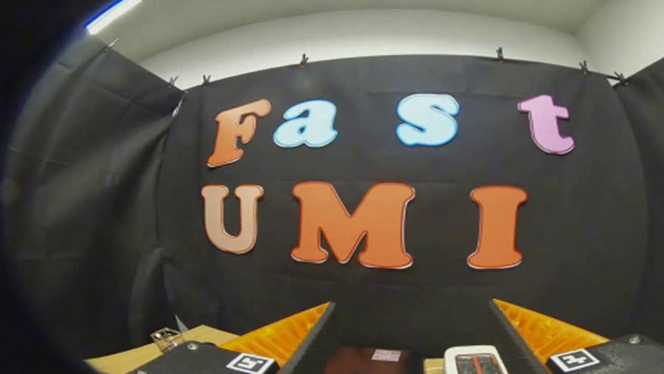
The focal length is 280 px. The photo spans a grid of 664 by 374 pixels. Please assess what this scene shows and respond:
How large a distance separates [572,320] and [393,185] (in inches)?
29.55

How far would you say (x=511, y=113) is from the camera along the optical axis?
0.712m

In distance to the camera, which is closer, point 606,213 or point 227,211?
point 606,213

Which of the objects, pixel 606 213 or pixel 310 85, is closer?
pixel 606 213

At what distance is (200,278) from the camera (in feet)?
3.192

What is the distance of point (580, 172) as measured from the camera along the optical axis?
612 millimetres

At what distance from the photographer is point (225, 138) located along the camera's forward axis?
1.012m

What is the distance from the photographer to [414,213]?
741 mm

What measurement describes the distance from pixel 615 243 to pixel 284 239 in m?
1.060

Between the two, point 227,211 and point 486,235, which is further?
point 227,211

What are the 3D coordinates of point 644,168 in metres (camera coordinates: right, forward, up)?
(1.033, 0.518, 0.109)

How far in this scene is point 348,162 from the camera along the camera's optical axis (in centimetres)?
83.1

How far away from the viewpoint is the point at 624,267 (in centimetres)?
50.1

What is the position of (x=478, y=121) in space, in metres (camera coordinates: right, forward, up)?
(0.416, 0.738, 0.234)

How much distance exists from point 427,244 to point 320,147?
1.494ft

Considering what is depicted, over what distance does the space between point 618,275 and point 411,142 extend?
0.851 metres

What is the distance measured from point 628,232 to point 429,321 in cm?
73.9

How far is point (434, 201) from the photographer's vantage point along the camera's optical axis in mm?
731

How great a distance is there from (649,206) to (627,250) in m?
0.206

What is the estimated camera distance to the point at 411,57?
2.797 ft

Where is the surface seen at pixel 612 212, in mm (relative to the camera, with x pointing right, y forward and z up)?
(846, 552, -72)
